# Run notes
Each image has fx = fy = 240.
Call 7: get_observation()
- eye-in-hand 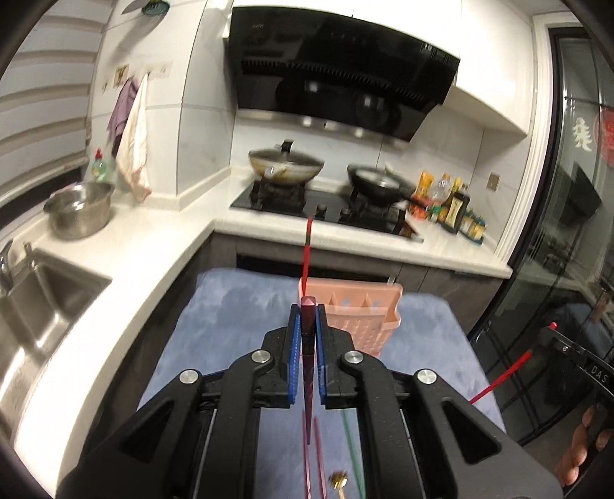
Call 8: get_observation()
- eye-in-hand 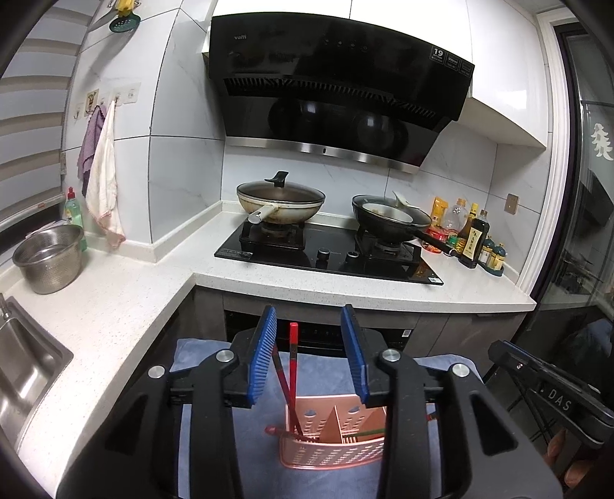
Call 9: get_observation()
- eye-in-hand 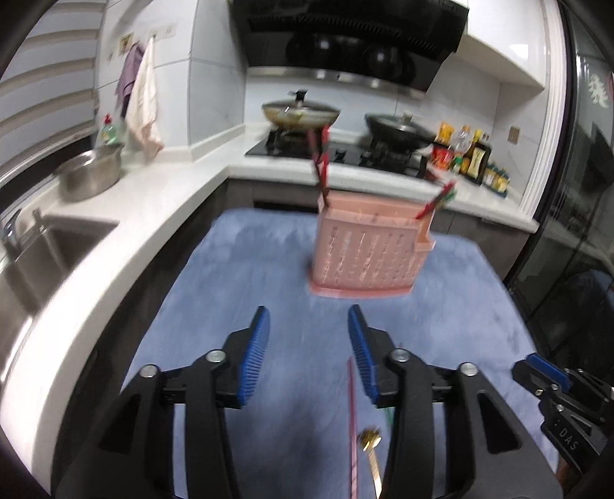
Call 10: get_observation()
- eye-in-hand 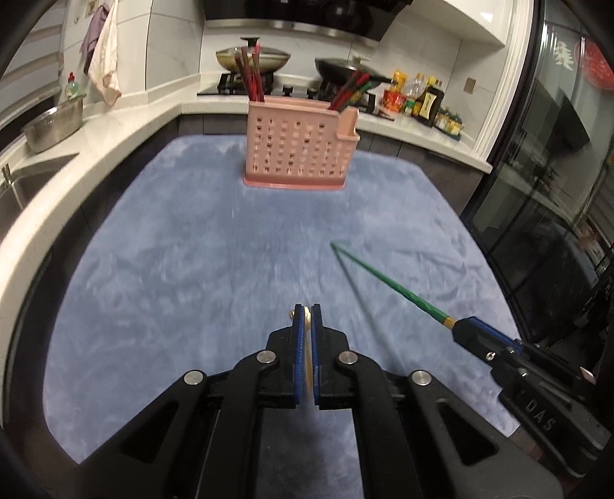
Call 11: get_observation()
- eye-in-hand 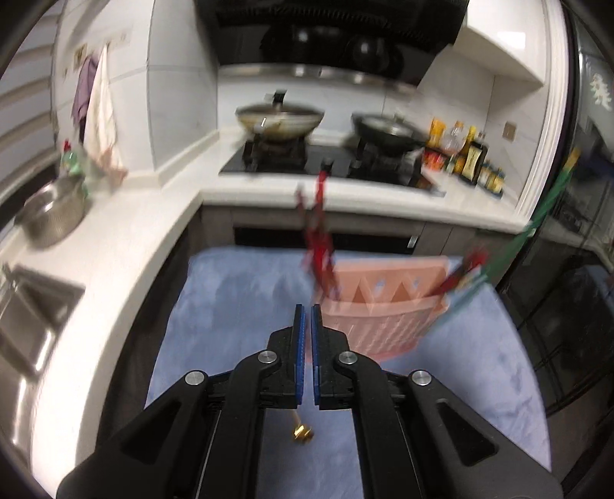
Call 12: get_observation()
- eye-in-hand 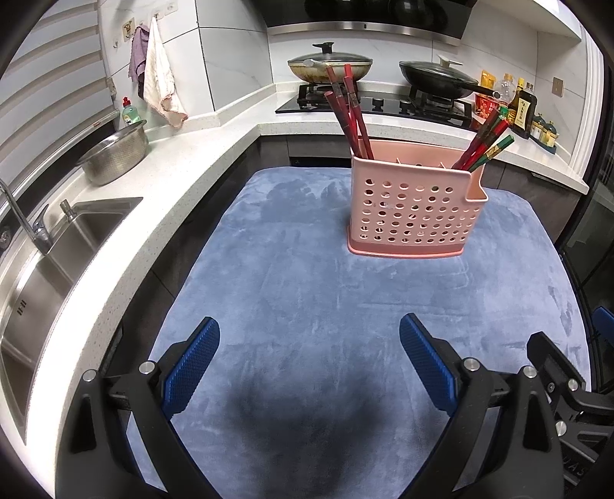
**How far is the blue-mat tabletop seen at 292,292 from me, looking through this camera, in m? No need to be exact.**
0.30 meters.

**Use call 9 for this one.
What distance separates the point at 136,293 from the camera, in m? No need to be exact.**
0.33 meters.

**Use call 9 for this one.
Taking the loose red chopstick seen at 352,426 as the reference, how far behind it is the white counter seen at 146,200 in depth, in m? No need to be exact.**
0.24 meters.

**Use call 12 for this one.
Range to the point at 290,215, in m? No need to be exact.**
0.40 meters.

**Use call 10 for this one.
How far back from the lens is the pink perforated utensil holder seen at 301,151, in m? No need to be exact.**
0.35 meters.

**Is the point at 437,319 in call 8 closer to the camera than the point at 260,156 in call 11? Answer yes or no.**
Yes.

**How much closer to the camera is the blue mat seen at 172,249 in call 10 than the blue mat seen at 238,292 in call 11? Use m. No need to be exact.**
0.13 meters.

